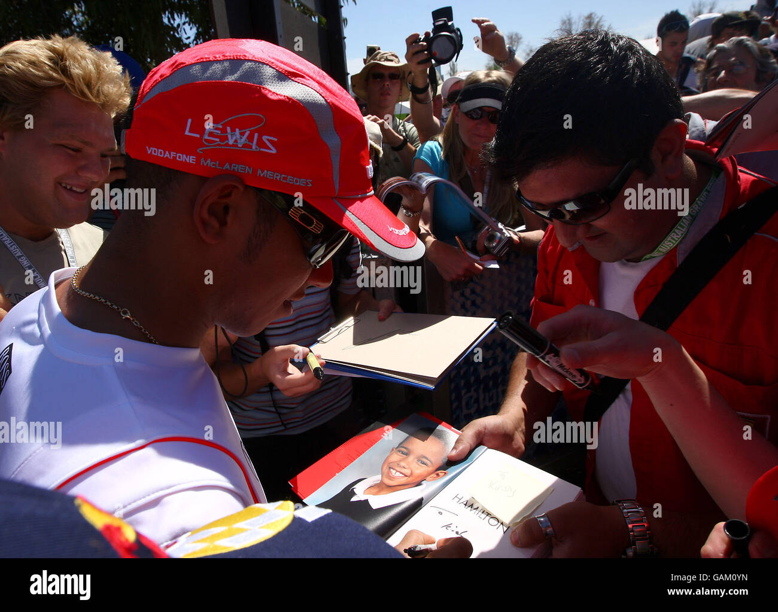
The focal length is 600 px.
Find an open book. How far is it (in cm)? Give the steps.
Pixel: (432, 486)
Endpoints: (302, 472), (580, 498)
Apparent size = √((580 - 302)² + (498 - 472)²) = 279 px
Actual size ≈ 29.3 cm
Distance = focal length × actual size / apparent size = 600 × 29.3 / 279 = 63.0 cm
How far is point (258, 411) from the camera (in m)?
0.922
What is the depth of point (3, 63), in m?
0.769
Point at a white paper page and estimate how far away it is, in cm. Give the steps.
Pixel: (475, 518)
Endpoints: (386, 541), (578, 487)
Apparent size = √((578 - 386)² + (541 - 487)²) = 199 px
Actual size ≈ 19.5 cm
Distance = focal length × actual size / apparent size = 600 × 19.5 / 199 = 58.8 cm
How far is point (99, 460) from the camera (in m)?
0.374
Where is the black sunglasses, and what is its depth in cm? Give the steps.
Pixel: (584, 201)
Endpoints: (537, 215), (638, 164)
Apparent size = √((638 - 537)² + (215 - 164)²) = 113 px
Actual size ≈ 12.7 cm
Distance = focal length × actual size / apparent size = 600 × 12.7 / 113 = 67.4 cm
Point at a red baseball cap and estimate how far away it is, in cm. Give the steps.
Pixel: (267, 132)
Endpoints: (150, 74), (423, 246)
Apparent size = √((423 - 150)² + (246 - 74)²) = 323 px
Actual size ≈ 25.4 cm
Distance = focal length × actual size / apparent size = 600 × 25.4 / 323 = 47.2 cm
